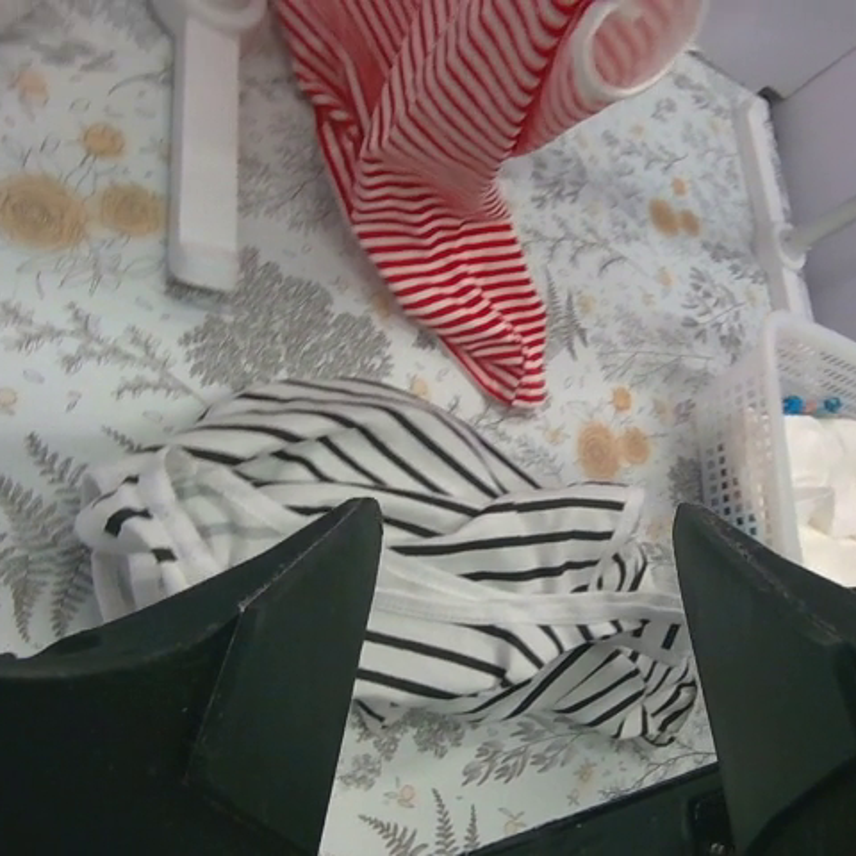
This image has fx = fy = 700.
Operator: Tell me the along-axis distance from the gripper's tips to the striped cloth seen at 428,90.
Robot: 23.9 centimeters
Operator: Which side of the fingers is the striped cloth seen at 428,90 on, and how far over?
Robot: left by 4.7 centimeters
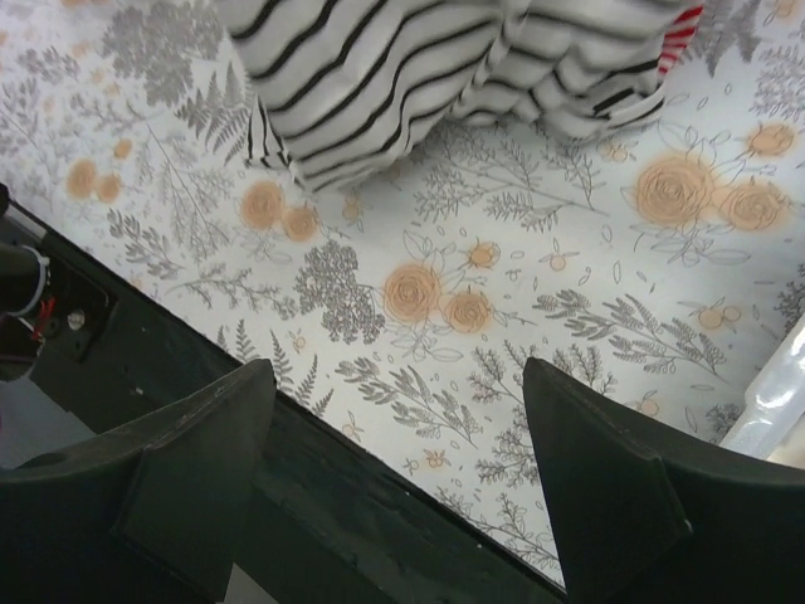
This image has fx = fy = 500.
Operator: Tell me the along-axis distance from the gripper's tips to the striped cloth seen at 354,76.
Robot: 14.7 centimeters
Operator: Which side of the fingers is the striped cloth seen at 354,76 on, and how far over?
Robot: left by 2.2 centimeters
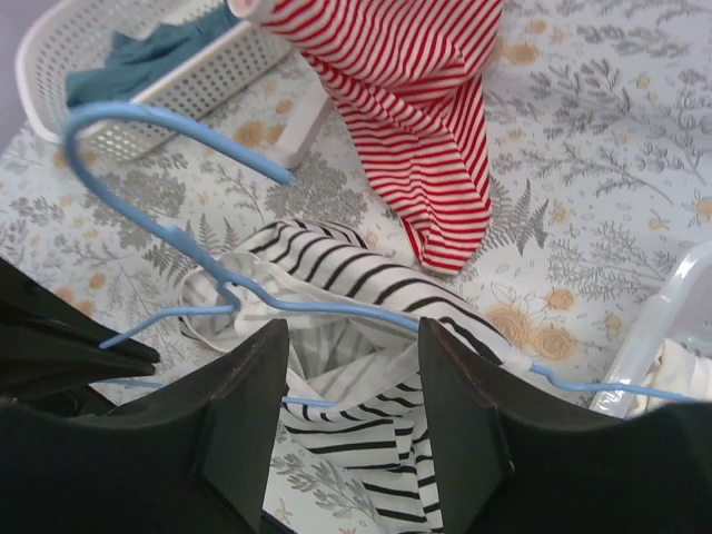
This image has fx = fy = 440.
Operator: Tell me the along-axis distance from the gripper's tips to the fabric seen at 398,63.
Robot: 28.2 centimeters
Operator: Which side of the fingers is the striped cloth seen at 392,455 on, and how far over?
Robot: right by 2.9 centimeters
